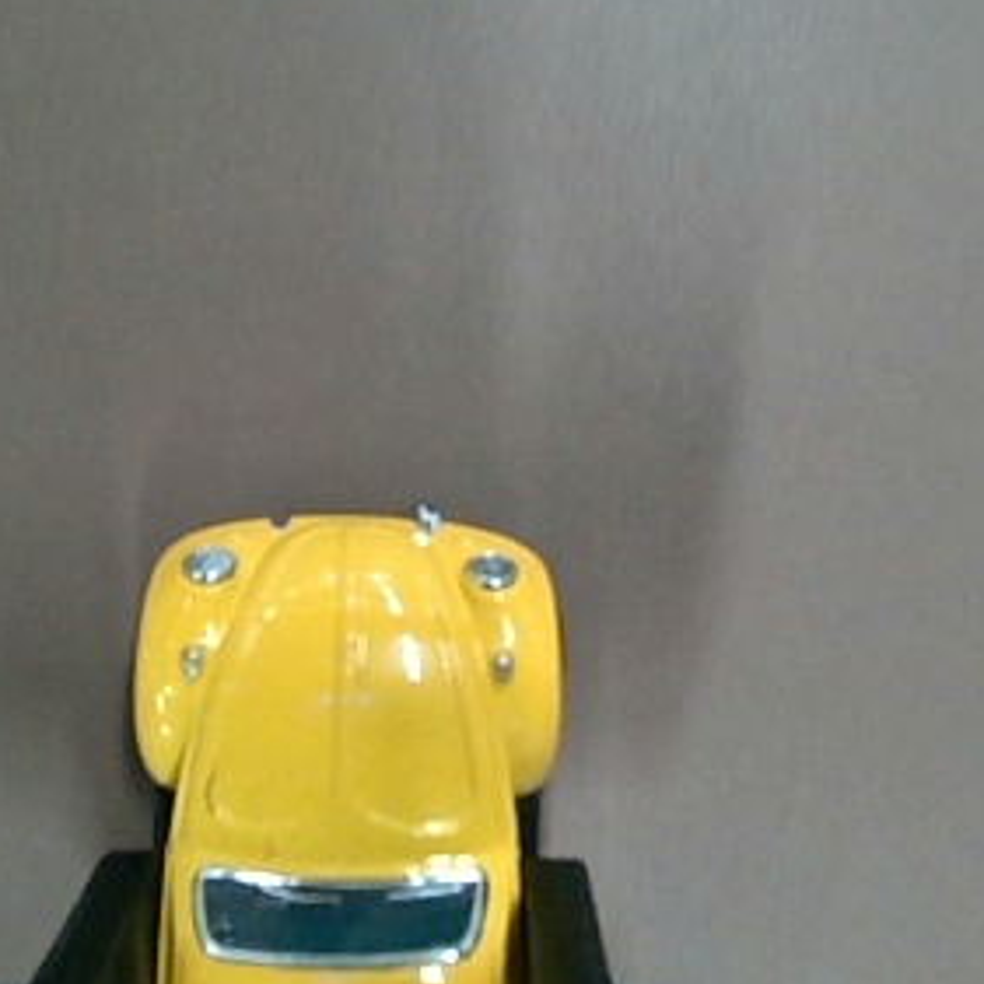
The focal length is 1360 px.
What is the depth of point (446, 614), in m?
0.138
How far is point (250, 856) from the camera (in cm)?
13.0
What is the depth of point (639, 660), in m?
0.171
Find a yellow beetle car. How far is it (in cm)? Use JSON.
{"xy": [330, 908], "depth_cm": 12.8}
